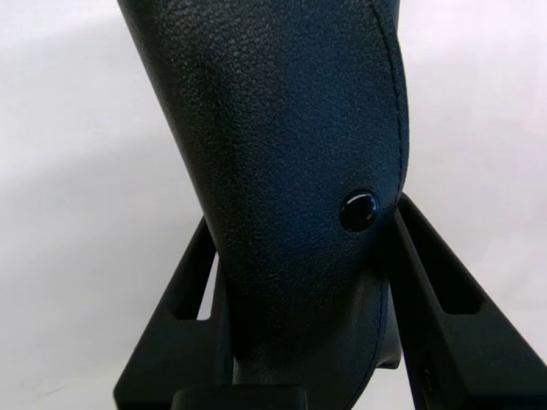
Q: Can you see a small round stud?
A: yes
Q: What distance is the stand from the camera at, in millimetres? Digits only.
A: not found
